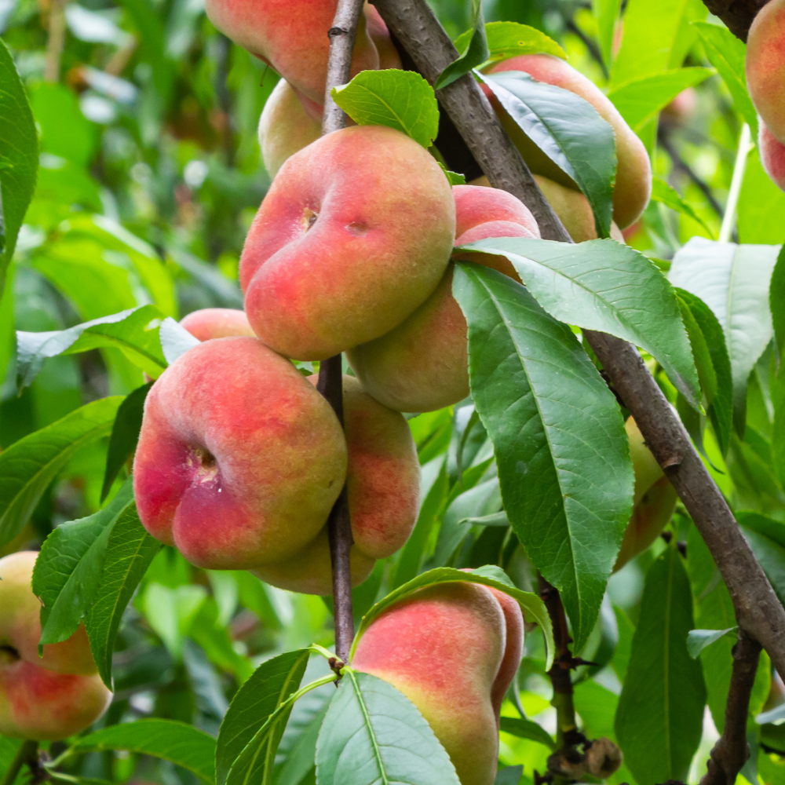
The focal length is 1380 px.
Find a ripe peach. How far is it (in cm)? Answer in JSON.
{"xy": [347, 242], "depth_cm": 38.7}
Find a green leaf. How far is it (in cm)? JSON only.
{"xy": [547, 438], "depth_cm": 38.6}
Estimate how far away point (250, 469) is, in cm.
38.5
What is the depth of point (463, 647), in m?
0.390
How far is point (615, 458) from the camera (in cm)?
38.4
